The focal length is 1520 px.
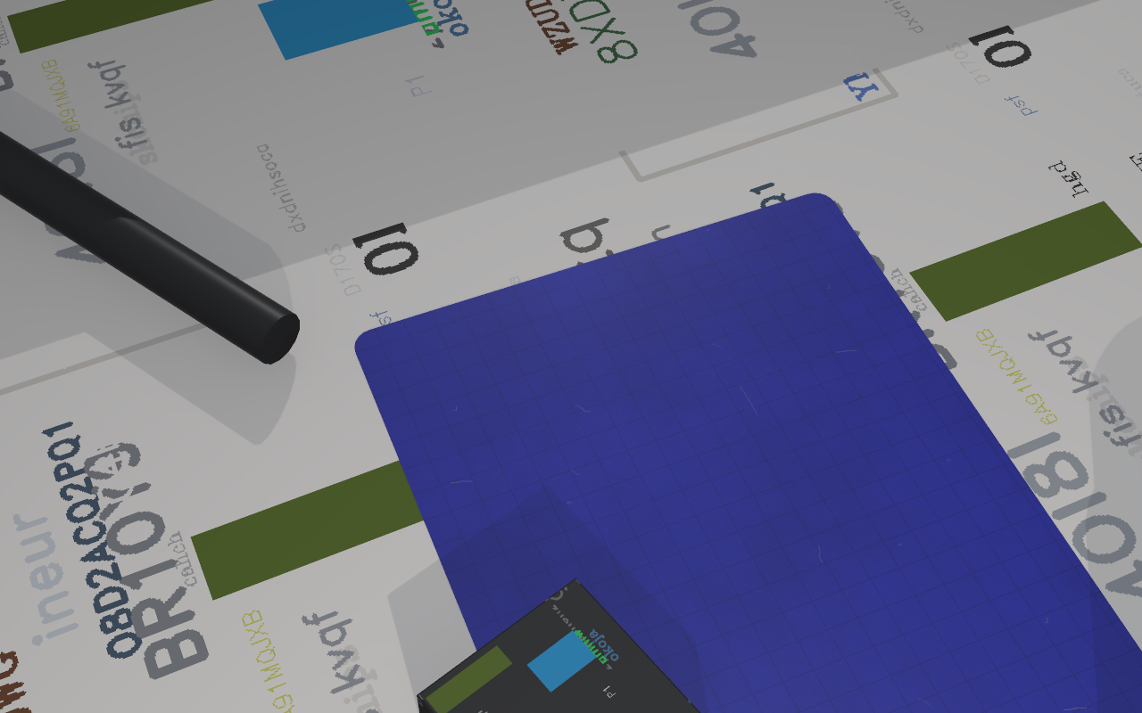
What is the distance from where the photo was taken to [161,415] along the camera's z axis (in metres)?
0.640

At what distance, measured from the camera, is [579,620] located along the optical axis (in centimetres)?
55.6

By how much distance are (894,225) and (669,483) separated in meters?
0.180

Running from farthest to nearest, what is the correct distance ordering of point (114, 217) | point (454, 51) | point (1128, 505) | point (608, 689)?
point (454, 51) → point (114, 217) → point (1128, 505) → point (608, 689)

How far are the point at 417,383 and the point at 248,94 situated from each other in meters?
0.198

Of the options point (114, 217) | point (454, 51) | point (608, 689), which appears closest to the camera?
point (608, 689)

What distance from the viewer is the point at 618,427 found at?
0.640 m

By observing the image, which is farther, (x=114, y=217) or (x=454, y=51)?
(x=454, y=51)

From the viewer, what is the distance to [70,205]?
67.7cm

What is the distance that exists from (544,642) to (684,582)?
7.3 centimetres

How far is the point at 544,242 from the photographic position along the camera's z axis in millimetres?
700

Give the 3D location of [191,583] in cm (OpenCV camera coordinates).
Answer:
(-14.9, 8.9, 59.4)

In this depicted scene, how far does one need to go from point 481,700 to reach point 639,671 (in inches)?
2.26

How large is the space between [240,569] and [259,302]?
0.383 feet

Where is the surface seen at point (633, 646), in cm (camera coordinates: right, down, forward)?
(2.3, 10.5, 55.1)

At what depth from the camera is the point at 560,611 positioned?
55.8cm

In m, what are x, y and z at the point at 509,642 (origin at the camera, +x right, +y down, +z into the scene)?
(-0.022, 0.104, 0.551)

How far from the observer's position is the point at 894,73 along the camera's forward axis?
76.9cm

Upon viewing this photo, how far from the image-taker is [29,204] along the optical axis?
0.686 meters

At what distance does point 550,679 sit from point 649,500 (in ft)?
0.337

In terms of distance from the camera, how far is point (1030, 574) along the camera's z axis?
0.601 meters
